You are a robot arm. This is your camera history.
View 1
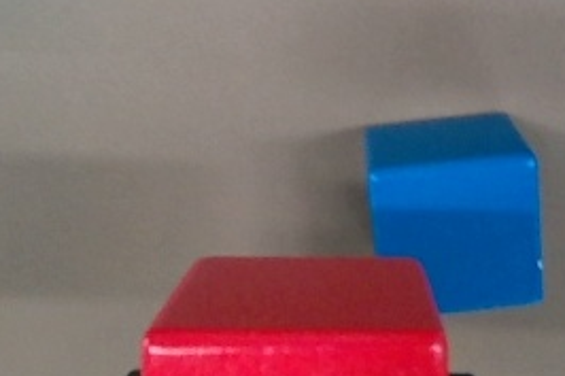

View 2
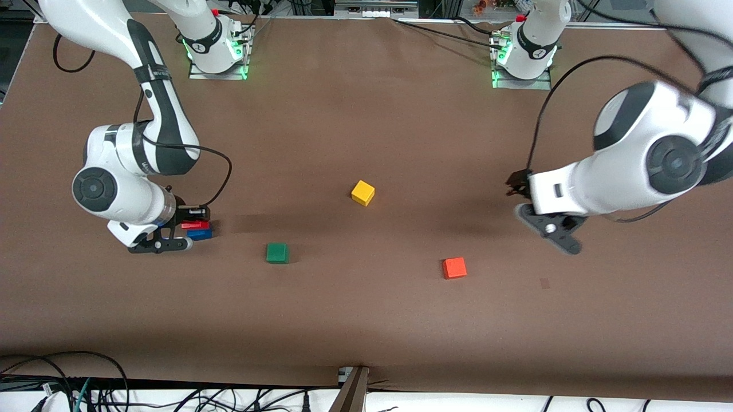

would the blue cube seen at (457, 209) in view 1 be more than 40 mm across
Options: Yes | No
Yes
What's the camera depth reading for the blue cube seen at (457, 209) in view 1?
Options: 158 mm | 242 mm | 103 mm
242 mm
